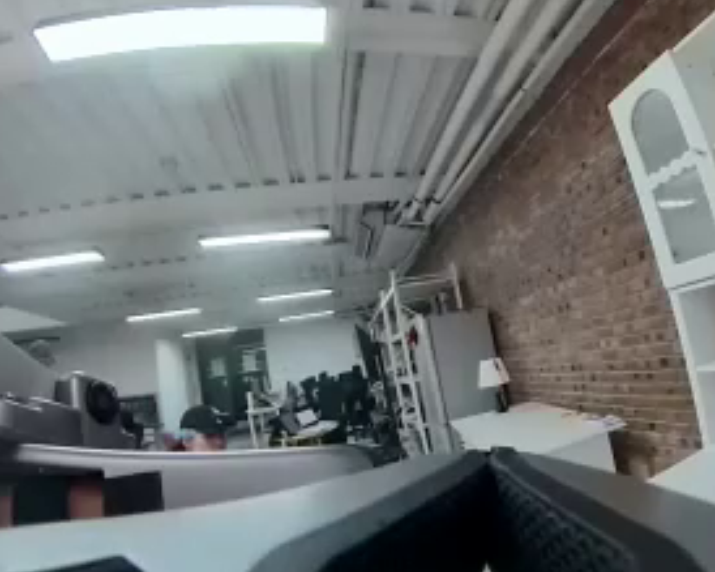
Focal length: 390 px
camera to pixel 698,66 distance pls
In meters, please. Use a full sentence.
Answer:
The scene depth at pixel 698,66 is 0.74 m.
between pixel 215,40 and pixel 155,304 which is further from camera
Use a full sentence.
Answer:
Comparing pixel 215,40 with pixel 155,304, the object at greater depth is pixel 155,304.
Tell me by how much pixel 236,288 is farther from the camera than pixel 298,434. In meters, please. Use a full sentence.
Answer:
Along the depth axis, pixel 236,288 lies beyond pixel 298,434 by 1.87 m.
Which has the larger depth value, pixel 497,137 or pixel 275,372? Use a full sentence.
Answer:
Of pixel 497,137 and pixel 275,372, the one farther from the camera is pixel 275,372.
What's the length of the vector from pixel 155,304 to pixel 275,372? In meters, please. Use a full sentence.
Answer:
A straight line from pixel 155,304 to pixel 275,372 would be 1.99 m long.
